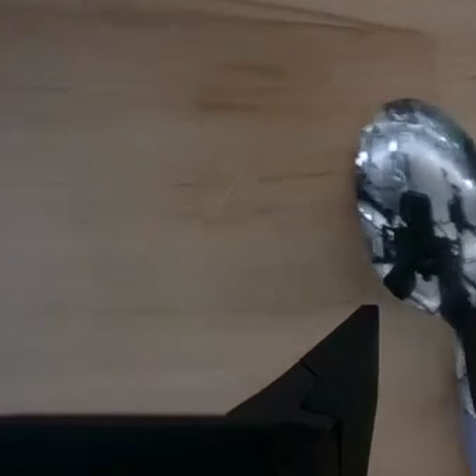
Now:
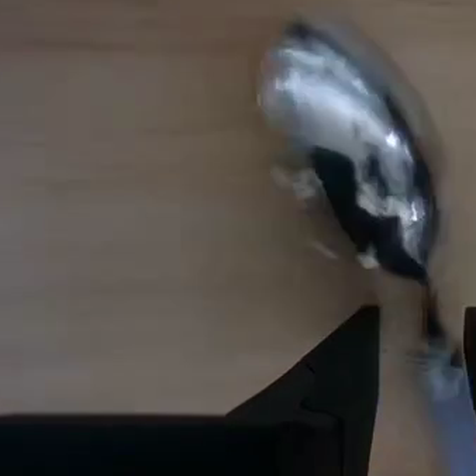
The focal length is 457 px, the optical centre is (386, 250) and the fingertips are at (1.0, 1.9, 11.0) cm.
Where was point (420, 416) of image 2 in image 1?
[455, 435]
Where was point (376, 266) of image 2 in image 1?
[438, 303]
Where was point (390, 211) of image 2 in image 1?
[463, 243]
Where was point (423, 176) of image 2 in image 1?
out of view
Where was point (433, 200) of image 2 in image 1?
out of view
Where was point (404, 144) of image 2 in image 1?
out of view
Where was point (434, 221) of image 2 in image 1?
out of view
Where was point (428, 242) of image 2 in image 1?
out of view
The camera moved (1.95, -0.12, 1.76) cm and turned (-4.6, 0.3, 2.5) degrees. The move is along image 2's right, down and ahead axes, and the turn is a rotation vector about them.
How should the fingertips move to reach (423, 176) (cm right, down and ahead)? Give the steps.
Same point in image 1: out of view, so can't triangulate
Depth ≈ 9.4 cm
Right of the camera = (x − centre x) × depth / focal length = (423 − 386) × 9.4 / 457 = 0.8 cm
Down from the camera = (y − centre y) × depth / focal length = (176 − 250) × 9.4 / 457 = -1.5 cm
Offset = (right, down, depth) − fingertips = (0.8, -1.5, 9.4) − (1.0, 1.9, 11.0) = (-0.2, -3.4, -1.6) cm
Between the fingers? no
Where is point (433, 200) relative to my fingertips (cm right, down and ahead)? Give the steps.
Same point in image 1: out of view, so can't triangulate
Depth ≈ 9.8 cm
Right of the camera = (x − centre x) × depth / focal length = (433 − 386) × 9.8 / 457 = 1.0 cm
Down from the camera = (y − centre y) × depth / focal length = (200 − 250) × 9.8 / 457 = -1.1 cm
Offset = (right, down, depth) − fingertips = (1.0, -1.1, 9.8) − (1.0, 1.9, 11.0) = (0.0, -3.0, -1.2) cm
Between the fingers? no
